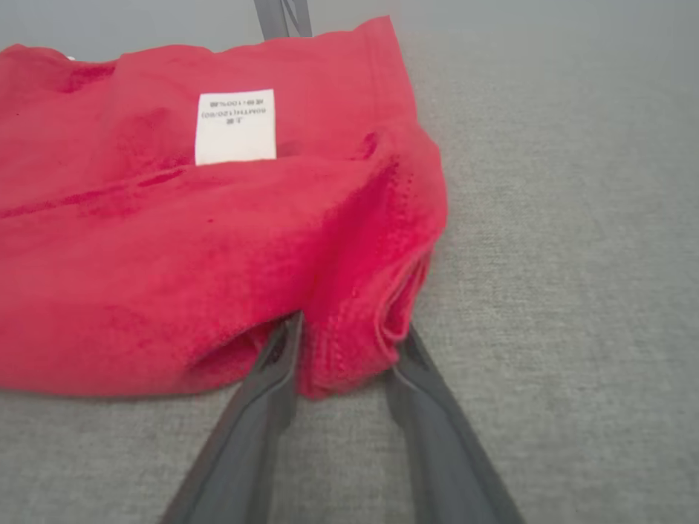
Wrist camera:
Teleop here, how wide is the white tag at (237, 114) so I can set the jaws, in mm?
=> Looks like 28 millimetres.
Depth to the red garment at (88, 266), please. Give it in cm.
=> 11.0 centimetres or so.
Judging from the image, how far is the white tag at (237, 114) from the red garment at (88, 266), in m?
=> Close to 0.070 metres.
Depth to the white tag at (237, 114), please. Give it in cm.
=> I'd estimate 12.7 centimetres.
